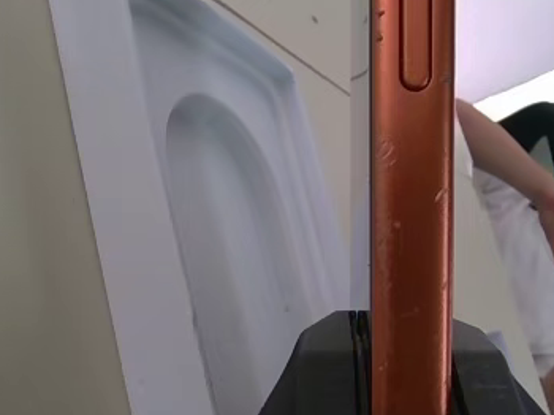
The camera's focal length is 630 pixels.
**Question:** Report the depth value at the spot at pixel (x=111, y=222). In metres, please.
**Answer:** Close to 0.150 m.

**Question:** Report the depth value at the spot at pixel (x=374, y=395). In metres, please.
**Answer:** Close to 0.066 m.

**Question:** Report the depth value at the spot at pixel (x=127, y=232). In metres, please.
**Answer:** Close to 0.149 m.

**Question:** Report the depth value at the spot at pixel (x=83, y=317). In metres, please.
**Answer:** Close to 0.136 m.

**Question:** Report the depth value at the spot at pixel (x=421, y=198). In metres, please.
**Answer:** Close to 0.068 m.

